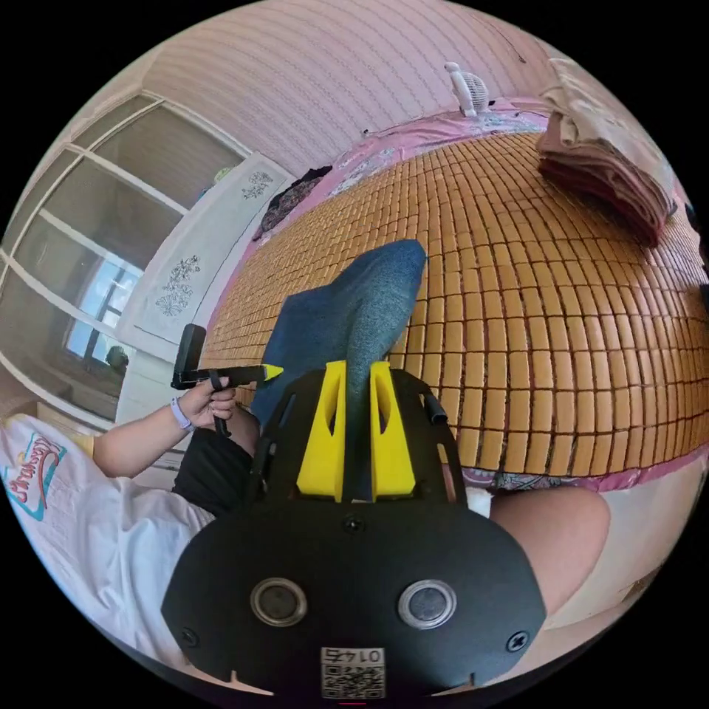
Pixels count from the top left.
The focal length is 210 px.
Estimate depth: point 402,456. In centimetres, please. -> 6.7 cm
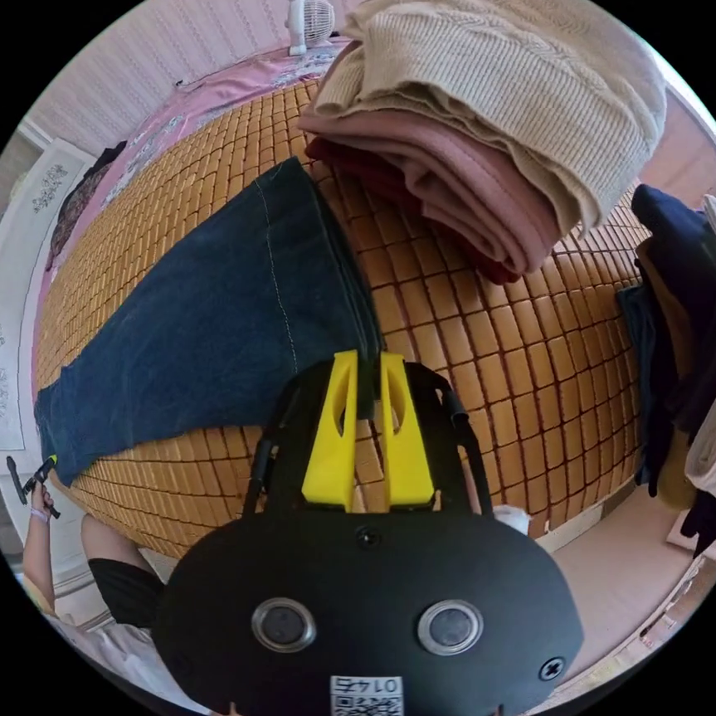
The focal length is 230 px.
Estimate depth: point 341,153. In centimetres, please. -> 16.1 cm
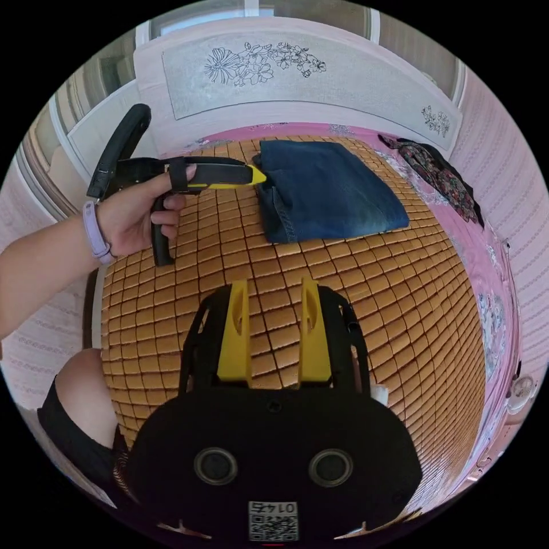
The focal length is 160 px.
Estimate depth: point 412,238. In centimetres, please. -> 26.9 cm
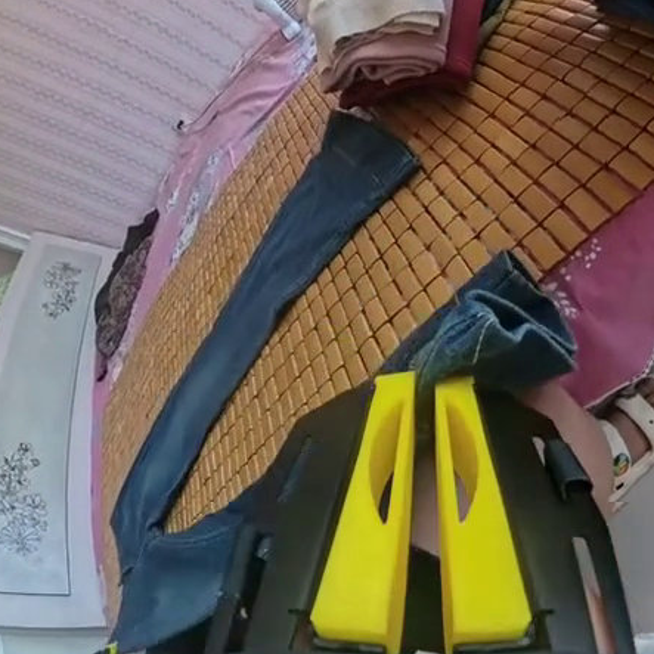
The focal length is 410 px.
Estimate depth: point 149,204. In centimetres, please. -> 210.2 cm
